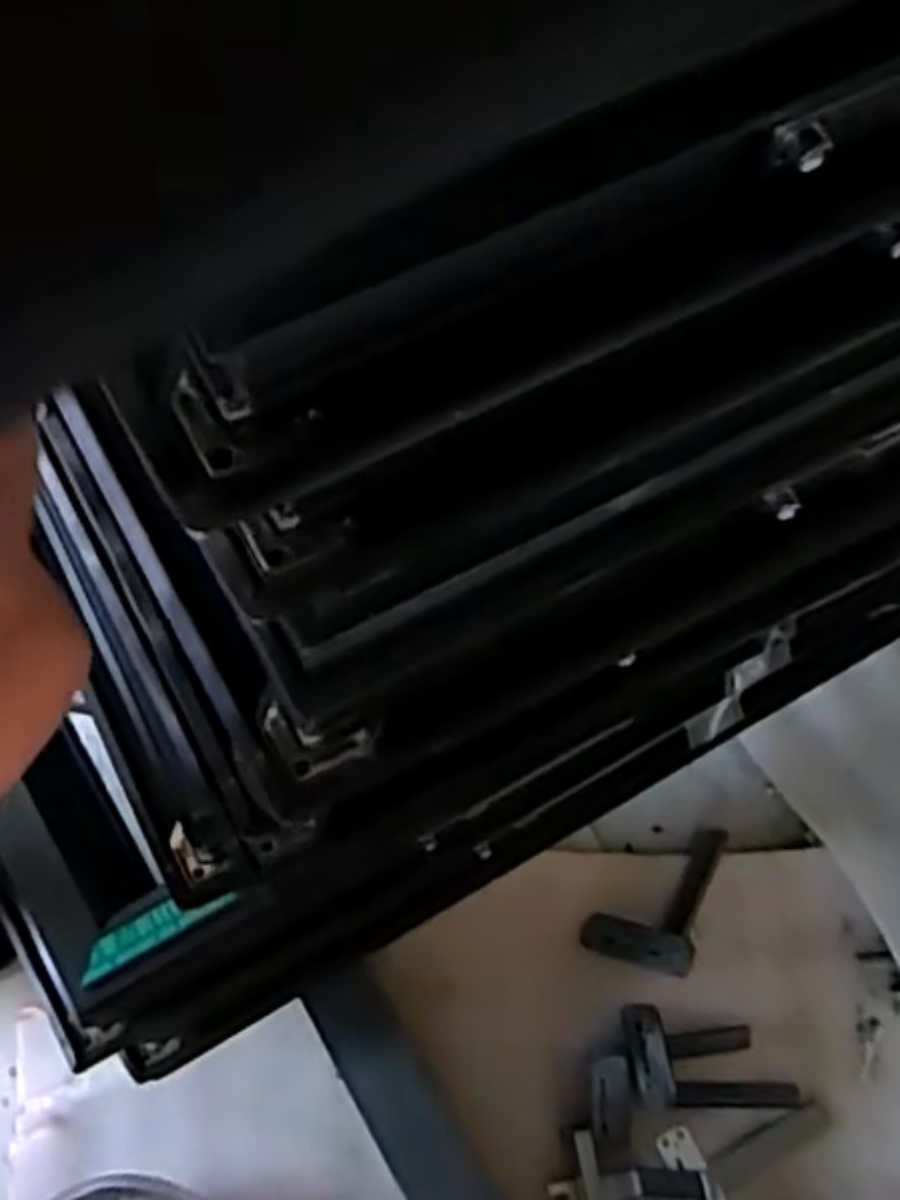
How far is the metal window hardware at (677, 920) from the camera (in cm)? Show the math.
Edge pixels: (713, 828), (673, 976)
Actual size ≈ 12.8 cm
Size in pixels = √((713 − 673)² + (976 − 828)²) = 153 px
Focal length ≈ 1210 px
Depth = focal length × actual size / size in pixels = 1210 × 12.8 / 153 = 101.2 cm
